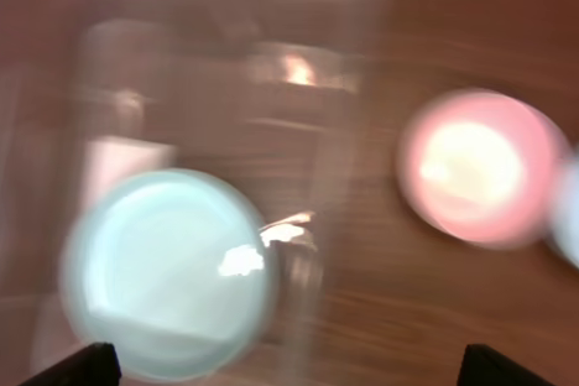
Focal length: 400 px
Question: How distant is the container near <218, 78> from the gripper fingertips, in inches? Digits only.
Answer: 13.8

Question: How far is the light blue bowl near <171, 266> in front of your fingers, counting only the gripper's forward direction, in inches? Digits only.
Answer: 9.7

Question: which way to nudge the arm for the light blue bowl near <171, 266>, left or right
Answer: left

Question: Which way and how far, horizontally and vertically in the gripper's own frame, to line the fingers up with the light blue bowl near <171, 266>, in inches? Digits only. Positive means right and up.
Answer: (-4.1, -4.8)

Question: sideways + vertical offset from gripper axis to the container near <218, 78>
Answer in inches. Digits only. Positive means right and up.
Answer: (-2.6, 1.4)

